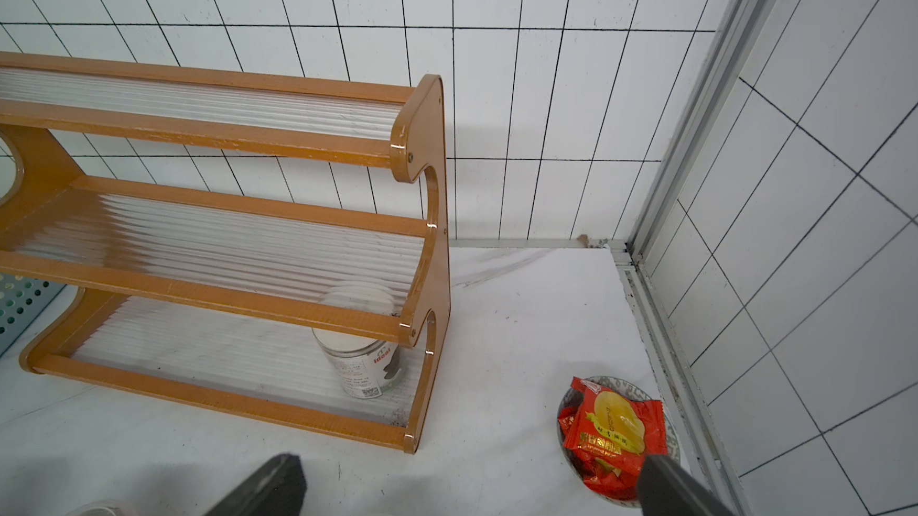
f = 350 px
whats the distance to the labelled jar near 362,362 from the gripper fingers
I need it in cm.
The gap between the jaw tips and the labelled jar near 362,362 is about 28.4 cm.
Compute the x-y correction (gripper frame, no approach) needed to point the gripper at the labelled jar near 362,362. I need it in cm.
The sideways and vertical offset from the gripper's axis to the labelled jar near 362,362 is 11.2 cm left and 14.6 cm down.
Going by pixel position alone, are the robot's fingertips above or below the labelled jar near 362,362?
In the image, the robot's fingertips are below the labelled jar near 362,362.
